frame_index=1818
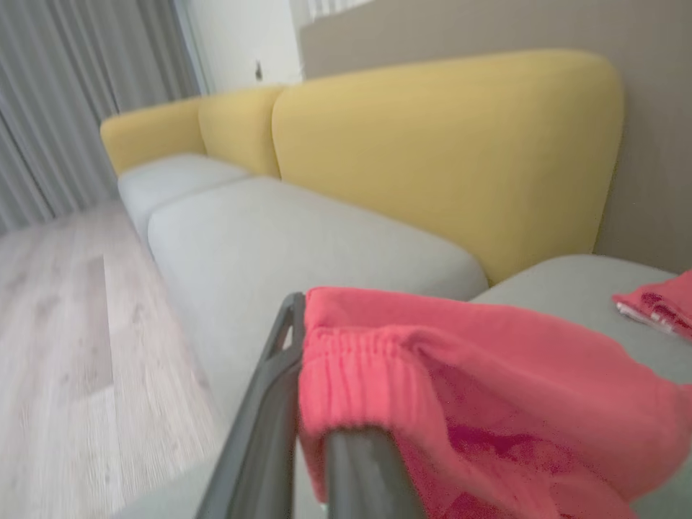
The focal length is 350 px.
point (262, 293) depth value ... 0.67 metres
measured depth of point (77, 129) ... 2.71 metres
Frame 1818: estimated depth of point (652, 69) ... 0.73 metres
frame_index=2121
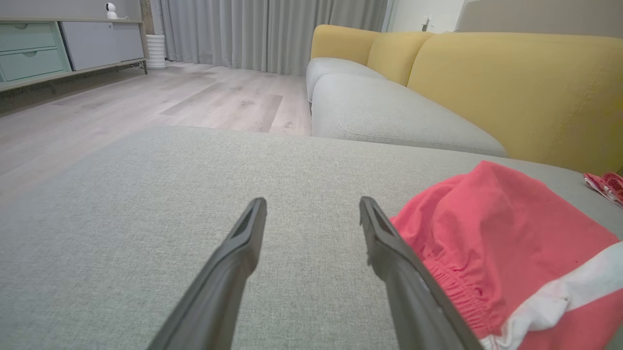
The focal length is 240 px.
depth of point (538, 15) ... 1.01 metres
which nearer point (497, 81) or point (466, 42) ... point (497, 81)
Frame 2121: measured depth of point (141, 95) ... 1.84 metres
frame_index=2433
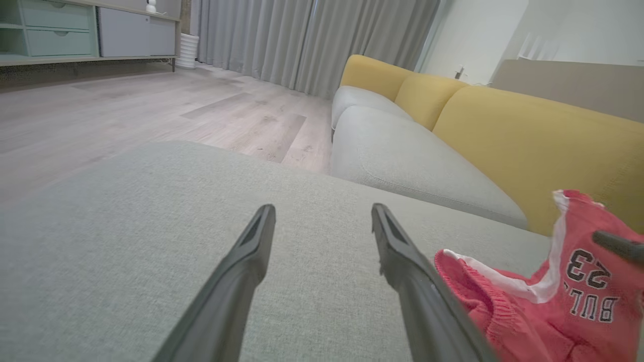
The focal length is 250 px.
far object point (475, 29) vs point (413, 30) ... point (413, 30)
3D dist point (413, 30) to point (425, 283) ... 3.98 metres
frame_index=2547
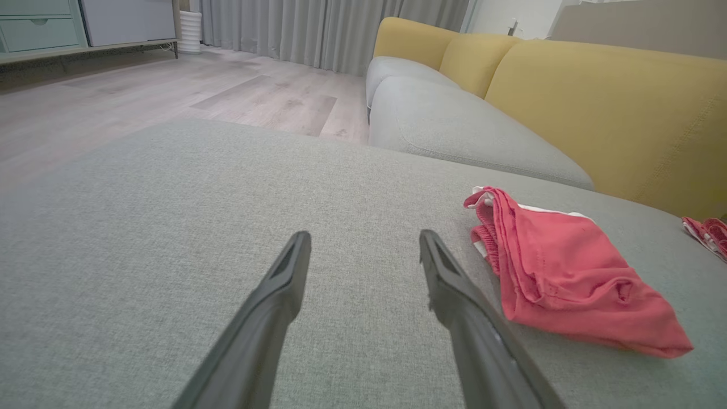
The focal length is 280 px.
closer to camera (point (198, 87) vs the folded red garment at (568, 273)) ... the folded red garment at (568, 273)
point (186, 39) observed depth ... 2.58 metres
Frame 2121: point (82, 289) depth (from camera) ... 0.17 metres
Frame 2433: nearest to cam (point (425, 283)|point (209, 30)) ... point (425, 283)
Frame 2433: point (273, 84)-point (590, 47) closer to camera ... point (590, 47)
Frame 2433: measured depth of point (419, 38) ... 3.23 metres
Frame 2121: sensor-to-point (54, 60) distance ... 1.47 metres
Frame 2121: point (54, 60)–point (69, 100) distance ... 0.27 metres
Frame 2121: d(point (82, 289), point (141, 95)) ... 2.19 metres
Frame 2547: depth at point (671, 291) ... 0.28 metres
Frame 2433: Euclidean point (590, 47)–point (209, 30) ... 3.93 metres
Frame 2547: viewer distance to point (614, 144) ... 0.73 metres
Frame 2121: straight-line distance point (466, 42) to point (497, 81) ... 0.36 metres
